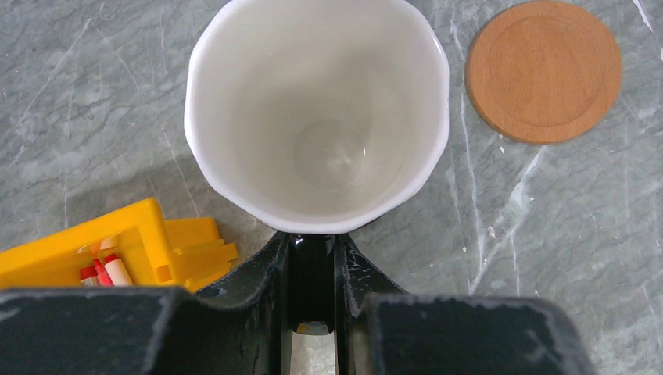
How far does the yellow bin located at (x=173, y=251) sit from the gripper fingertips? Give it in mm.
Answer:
around 65 millimetres
